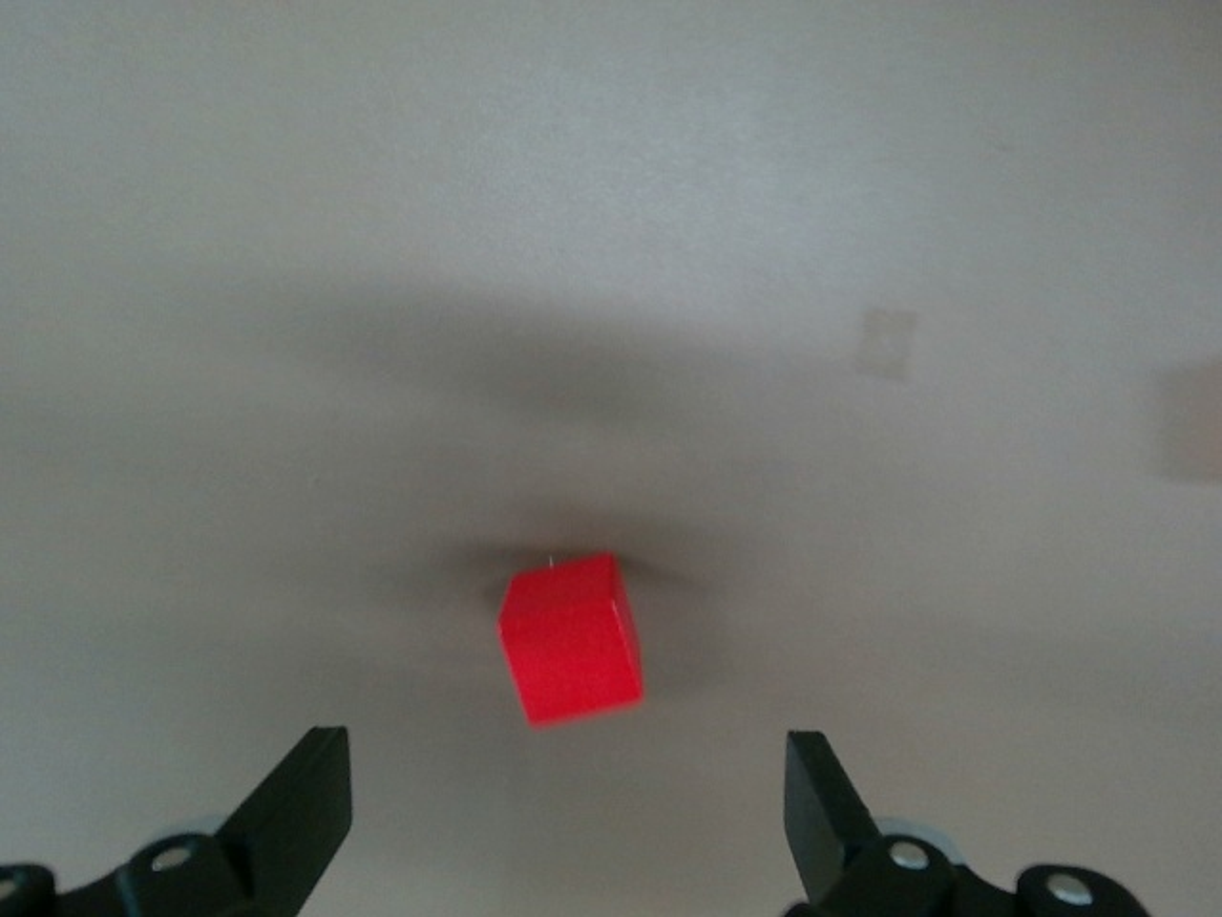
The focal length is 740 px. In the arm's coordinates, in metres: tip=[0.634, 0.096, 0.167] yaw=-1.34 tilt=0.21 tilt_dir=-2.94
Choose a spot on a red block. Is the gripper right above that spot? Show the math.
Red block: at (569, 644)
Spot straight below the gripper: (595, 487)
Error right in the picture ≈ -0.010 m
Error up in the picture ≈ -0.045 m
Picture right, in the arm's axes = (cos(yaw), sin(yaw)) = (cos(-1.34), sin(-1.34)) = (0.229, -0.973)
Picture up, in the arm's axes = (-sin(yaw), cos(yaw)) = (0.973, 0.229)
Move = error right × picture right + error up × picture up = -0.010 × (0.229, -0.973) + (-0.045) × (0.973, 0.229) = (-0.046, -0.001) m
New position = tip + move = (0.634, 0.096) + (-0.046, -0.001) = (0.588, 0.095) m
Distance to move = √((-0.046)² + (-0.001)²) = 0.046 m
Lined up (within 0.02 m)? 0.046 ≥ 0.02, so no
